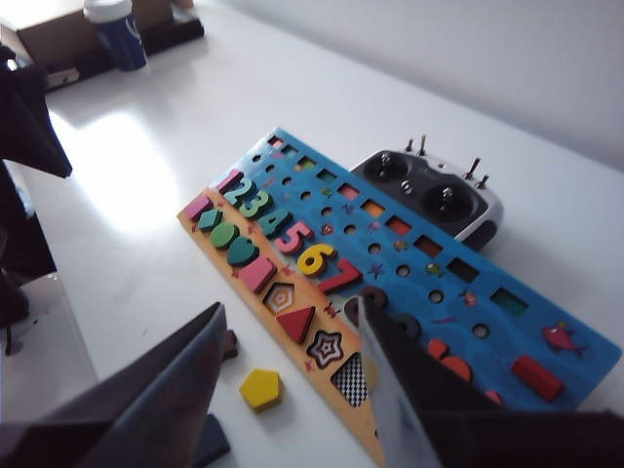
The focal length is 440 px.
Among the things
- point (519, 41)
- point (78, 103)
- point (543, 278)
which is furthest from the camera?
point (78, 103)

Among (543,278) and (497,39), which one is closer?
(543,278)

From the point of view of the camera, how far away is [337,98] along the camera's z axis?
705 mm

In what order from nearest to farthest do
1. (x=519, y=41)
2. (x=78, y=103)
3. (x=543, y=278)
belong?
(x=543, y=278)
(x=519, y=41)
(x=78, y=103)

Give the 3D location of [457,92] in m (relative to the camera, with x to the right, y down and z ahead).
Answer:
(0.209, -0.209, 0.662)

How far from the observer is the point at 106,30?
775 mm

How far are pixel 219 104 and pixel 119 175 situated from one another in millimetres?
206

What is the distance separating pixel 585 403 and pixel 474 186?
0.21 m

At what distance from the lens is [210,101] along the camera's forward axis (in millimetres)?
739

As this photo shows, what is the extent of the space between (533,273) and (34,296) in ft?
1.73

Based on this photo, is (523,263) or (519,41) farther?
(519,41)

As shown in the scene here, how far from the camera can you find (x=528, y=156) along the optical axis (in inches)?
21.75

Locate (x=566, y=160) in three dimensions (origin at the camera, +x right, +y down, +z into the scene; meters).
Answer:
(0.301, -0.087, 0.537)

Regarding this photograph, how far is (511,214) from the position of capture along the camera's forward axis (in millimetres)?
489

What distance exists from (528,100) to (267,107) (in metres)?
0.38

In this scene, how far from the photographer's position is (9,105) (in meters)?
0.30

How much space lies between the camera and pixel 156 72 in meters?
0.84

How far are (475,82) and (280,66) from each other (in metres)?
0.35

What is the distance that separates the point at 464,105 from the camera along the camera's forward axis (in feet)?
2.12

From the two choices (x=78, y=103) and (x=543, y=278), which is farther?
(x=78, y=103)

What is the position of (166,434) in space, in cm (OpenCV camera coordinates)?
(-2.9, 3.8, 8.4)

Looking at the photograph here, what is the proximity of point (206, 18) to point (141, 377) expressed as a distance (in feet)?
3.62

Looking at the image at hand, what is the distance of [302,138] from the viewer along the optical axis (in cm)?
63.8
